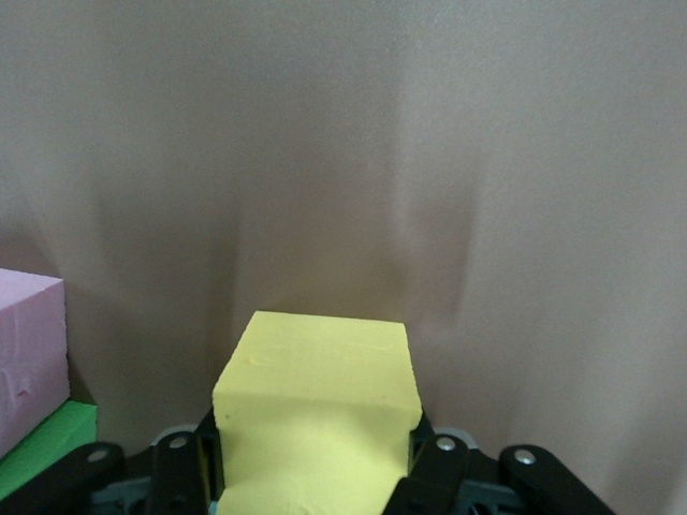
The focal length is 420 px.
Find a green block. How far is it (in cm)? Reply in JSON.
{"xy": [68, 428], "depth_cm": 17.7}
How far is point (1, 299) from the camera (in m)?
0.150
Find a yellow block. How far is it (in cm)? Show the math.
Pixel: (316, 399)
Edge pixels: (215, 413), (420, 413)
Size in pixels = 420 − 215 = 205 px
Actual size ≈ 5.8 cm
Depth = focal length × actual size / size in pixels = 420 × 5.8 / 205 = 11.9 cm
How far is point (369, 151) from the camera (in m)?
0.152
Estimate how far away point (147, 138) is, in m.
0.154
